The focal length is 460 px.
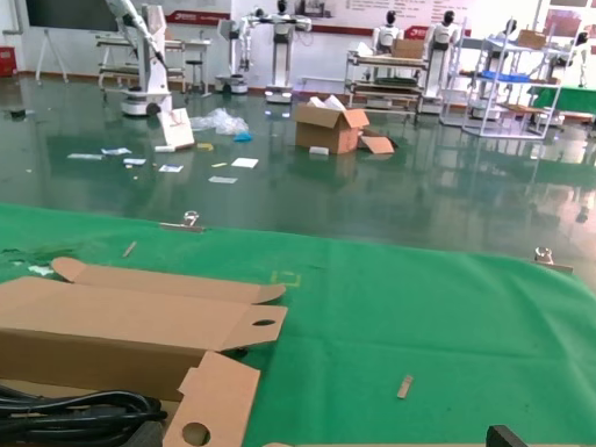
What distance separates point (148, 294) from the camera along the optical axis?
54.6cm

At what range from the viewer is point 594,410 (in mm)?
433

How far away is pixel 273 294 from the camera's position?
563 millimetres

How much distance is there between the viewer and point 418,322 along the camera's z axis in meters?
0.548

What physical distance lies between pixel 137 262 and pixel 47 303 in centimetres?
16.4

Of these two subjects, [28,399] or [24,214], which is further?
[24,214]

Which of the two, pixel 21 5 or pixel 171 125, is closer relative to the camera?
pixel 171 125

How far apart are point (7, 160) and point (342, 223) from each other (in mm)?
2256

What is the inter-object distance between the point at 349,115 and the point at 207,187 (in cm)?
151.0

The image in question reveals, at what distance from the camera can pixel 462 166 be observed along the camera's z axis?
3699 millimetres

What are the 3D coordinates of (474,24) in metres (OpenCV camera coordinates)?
(1.865, -2.096, 4.855)

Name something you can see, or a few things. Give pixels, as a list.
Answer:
- cable [28,406]

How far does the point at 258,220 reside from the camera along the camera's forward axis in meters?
2.542

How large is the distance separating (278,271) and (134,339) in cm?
26.7

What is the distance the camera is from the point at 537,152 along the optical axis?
162.32 inches

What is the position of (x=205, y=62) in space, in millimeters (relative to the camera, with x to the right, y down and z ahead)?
(-1112, -1930, 5509)

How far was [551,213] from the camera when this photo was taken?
9.666 ft

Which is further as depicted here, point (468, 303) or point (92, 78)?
point (92, 78)
